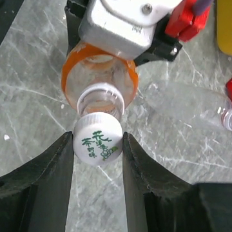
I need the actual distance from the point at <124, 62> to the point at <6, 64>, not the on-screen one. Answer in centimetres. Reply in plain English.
As the crow flies, the point at <124, 62> to the point at <6, 64> is 27.4 cm.
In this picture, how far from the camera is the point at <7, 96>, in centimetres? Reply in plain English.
Relative to the camera, the point at <7, 96> sits at a depth of 40.0 cm.
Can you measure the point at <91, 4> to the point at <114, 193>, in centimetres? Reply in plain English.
In the real scene, the point at <91, 4> and the point at <114, 193> are separated by 46.7 cm, point to point.
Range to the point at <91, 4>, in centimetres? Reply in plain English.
From the viewpoint of this photo, the point at <91, 4> is 13.9 cm away.
